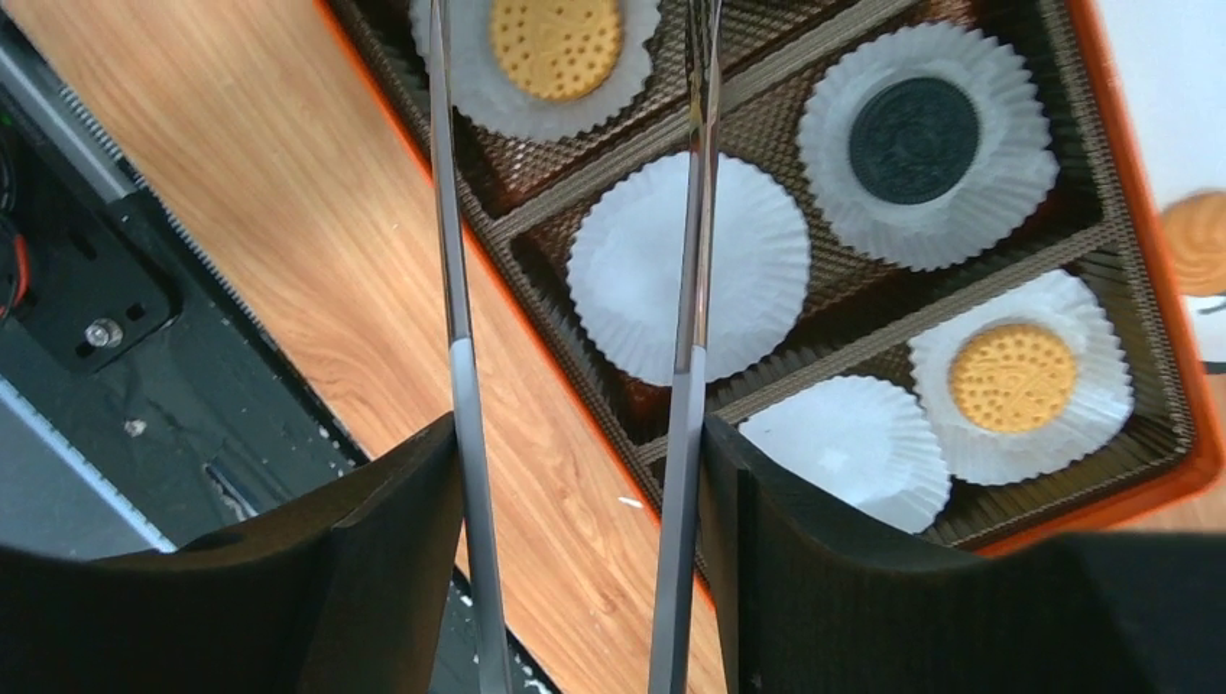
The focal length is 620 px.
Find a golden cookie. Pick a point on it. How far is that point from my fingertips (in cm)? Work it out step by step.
Where the fingertips would meet: pixel (582, 425), depth ≈ 14.9 cm
Golden cookie: pixel (1015, 365), depth ≈ 26.1 cm
Forward = object depth - fingertip depth = 26.1 - 14.9 = 11.2 cm
Right of the fingertips ≈ 17.9 cm
Down from the fingertips ≈ -1.0 cm
Total distance = √(forward² + right² + down²) = √(11.2² + 17.9² + (-1.0)²) = 21.1 cm
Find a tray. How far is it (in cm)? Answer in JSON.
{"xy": [534, 184], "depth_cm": 24.1}
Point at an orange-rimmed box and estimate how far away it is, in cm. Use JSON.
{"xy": [1160, 485], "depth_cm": 23.8}
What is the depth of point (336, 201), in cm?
26.7
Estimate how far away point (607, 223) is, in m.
0.25
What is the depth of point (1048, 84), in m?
0.20
